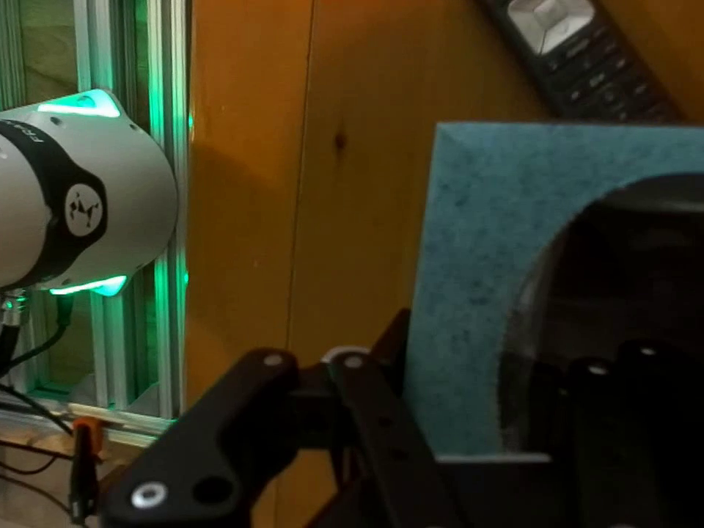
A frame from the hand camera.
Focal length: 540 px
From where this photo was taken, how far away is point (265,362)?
12.3 centimeters
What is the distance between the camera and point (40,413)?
55.1 centimeters
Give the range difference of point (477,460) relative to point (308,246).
-27.1 centimeters
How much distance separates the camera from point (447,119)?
33.6 centimeters
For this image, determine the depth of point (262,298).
38.3 centimeters
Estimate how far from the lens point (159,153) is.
46.6 centimeters
